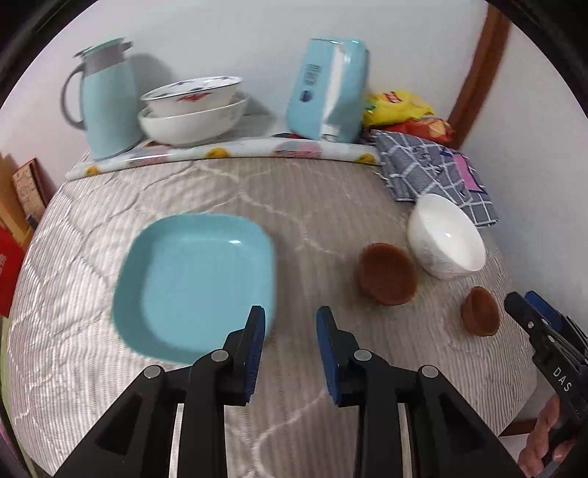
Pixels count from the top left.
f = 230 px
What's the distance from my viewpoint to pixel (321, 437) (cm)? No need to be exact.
Around 15 cm.
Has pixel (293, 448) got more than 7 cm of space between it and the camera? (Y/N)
Y.
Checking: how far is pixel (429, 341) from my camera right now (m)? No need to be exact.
Around 0.21 m.
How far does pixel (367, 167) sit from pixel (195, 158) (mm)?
Around 290 mm.
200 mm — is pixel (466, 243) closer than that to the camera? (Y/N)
N.
